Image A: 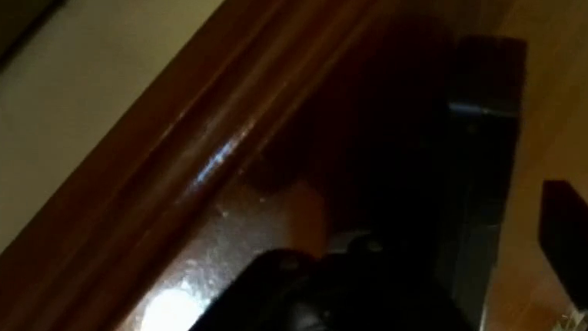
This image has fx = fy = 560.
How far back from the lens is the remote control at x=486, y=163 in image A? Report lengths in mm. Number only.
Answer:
137
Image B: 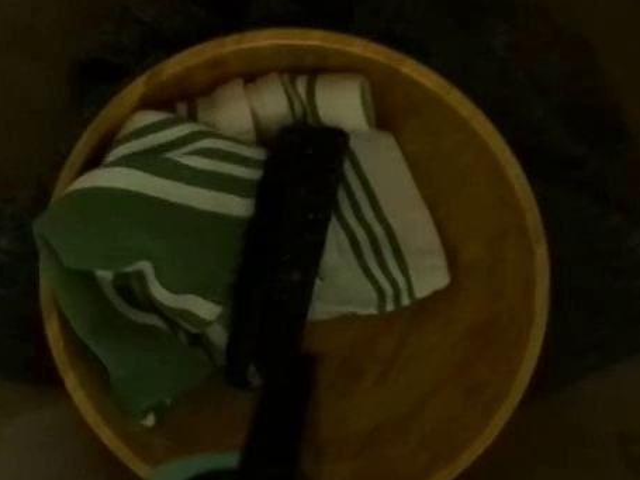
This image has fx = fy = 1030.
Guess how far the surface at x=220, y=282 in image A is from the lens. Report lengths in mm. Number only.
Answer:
157
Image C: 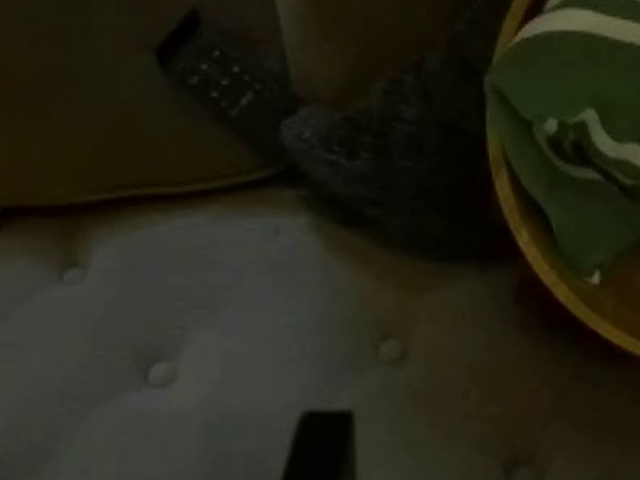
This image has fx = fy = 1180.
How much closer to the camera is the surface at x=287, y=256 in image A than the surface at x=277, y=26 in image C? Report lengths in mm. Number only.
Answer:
725
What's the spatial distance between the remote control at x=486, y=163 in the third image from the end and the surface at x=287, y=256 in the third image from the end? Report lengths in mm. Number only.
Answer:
56
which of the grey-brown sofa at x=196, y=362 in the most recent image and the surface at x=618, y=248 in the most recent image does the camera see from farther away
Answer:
grey-brown sofa at x=196, y=362 in the most recent image
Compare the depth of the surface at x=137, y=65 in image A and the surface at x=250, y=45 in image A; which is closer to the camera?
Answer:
surface at x=250, y=45 in image A
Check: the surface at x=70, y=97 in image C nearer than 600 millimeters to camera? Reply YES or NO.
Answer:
NO
